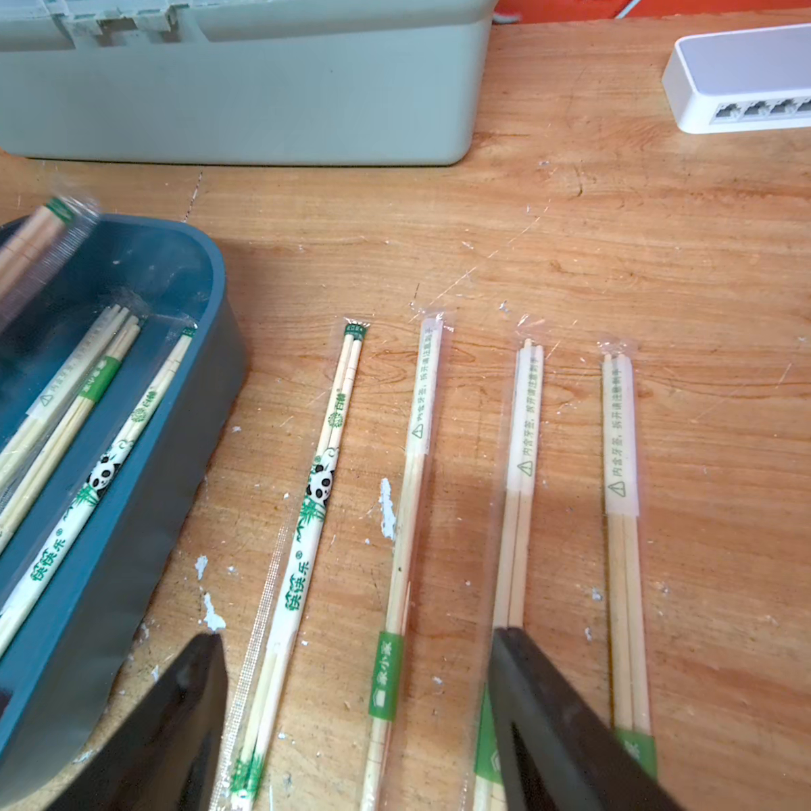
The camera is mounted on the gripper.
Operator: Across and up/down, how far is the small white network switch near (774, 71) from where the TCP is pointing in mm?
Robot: Right by 260 mm, up by 131 mm
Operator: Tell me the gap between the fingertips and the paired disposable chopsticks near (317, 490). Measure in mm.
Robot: 125 mm
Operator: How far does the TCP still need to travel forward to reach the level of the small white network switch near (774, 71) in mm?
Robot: 280 mm
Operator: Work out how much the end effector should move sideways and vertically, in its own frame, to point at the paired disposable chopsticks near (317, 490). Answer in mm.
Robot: Left by 20 mm, down by 48 mm
